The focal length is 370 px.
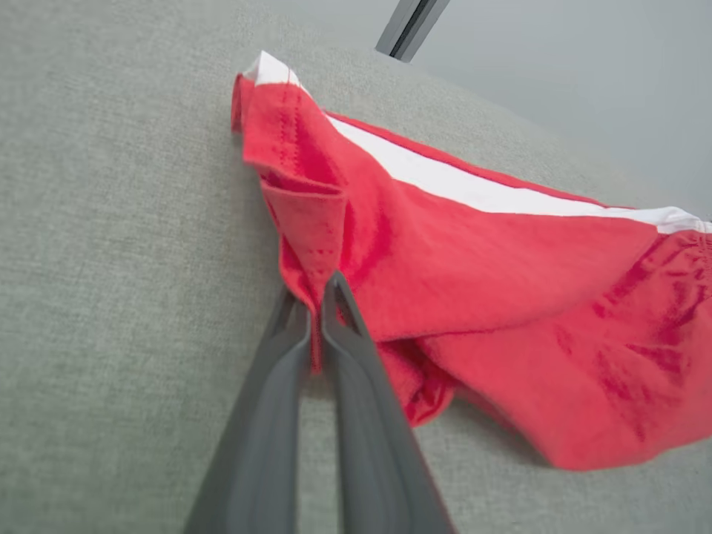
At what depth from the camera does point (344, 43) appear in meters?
0.291

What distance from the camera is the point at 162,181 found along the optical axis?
0.142m

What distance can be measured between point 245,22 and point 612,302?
0.292 m

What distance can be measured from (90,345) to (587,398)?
0.200 m

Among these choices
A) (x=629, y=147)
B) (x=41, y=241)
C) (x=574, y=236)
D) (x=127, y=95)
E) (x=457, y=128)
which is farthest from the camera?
(x=629, y=147)

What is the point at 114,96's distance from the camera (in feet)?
0.502

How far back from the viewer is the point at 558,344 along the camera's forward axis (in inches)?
7.04

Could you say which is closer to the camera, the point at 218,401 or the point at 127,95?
the point at 218,401

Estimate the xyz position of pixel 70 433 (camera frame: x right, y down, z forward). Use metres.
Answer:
(-0.081, 0.048, 0.095)

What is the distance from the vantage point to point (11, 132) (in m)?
0.124

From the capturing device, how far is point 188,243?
0.442 feet

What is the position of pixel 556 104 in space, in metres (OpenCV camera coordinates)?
(0.379, -0.307, 0.698)

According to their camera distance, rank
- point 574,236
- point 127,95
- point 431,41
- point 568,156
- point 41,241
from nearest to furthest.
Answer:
point 41,241
point 127,95
point 574,236
point 568,156
point 431,41

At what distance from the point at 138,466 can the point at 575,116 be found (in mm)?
865

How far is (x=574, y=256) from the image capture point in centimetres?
19.6

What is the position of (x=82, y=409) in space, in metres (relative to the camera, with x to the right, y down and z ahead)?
(-0.080, 0.042, 0.098)

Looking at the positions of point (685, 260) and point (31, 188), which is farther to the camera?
point (685, 260)

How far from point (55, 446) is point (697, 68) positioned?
3.171 ft

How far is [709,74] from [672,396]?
2.598 feet

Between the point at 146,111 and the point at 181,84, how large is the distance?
1.19 inches

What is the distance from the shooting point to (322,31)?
0.936 ft

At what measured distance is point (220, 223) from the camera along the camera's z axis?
0.475 ft

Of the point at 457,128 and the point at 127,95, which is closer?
the point at 127,95
